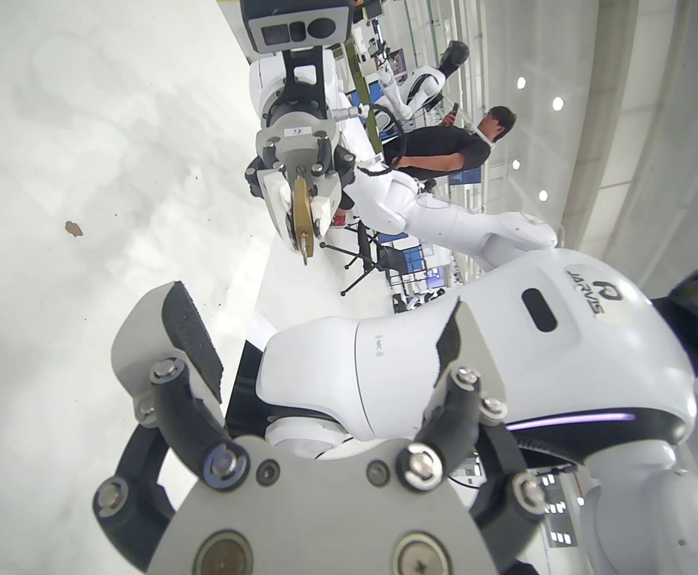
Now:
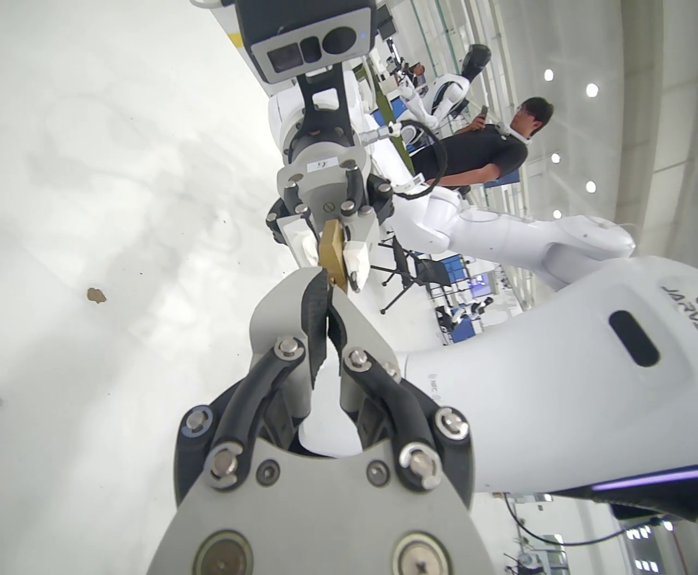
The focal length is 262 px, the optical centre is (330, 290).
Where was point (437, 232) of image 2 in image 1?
[395, 213]
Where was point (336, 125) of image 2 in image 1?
[312, 98]
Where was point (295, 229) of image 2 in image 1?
[274, 179]
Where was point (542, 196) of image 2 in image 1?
[499, 200]
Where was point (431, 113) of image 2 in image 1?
[406, 103]
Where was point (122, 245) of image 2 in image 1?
[99, 185]
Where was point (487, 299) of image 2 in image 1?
[440, 291]
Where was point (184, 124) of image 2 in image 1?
[162, 75]
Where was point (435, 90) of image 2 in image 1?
[412, 80]
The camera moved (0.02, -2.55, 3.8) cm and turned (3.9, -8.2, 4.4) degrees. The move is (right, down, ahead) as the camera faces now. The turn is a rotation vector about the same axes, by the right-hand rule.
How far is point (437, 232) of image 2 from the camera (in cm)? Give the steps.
Same point in image 1: (395, 213)
Lens distortion: small
Corrected for the turn = (395, 213) rotated by (-3.9, 8.2, -4.4) degrees = (429, 223)
Disparity in y = 223 − 232 = -9 px, too small to triangulate
Depth ≈ 47.3 cm
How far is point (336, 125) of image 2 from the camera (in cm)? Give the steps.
Same point in image 1: (312, 98)
Lens distortion: small
Corrected for the turn = (312, 98) rotated by (-3.9, 8.2, -4.4) degrees = (336, 125)
Disparity in x = 336 − 336 = 0 px, too small to triangulate
Depth ≈ 21.5 cm
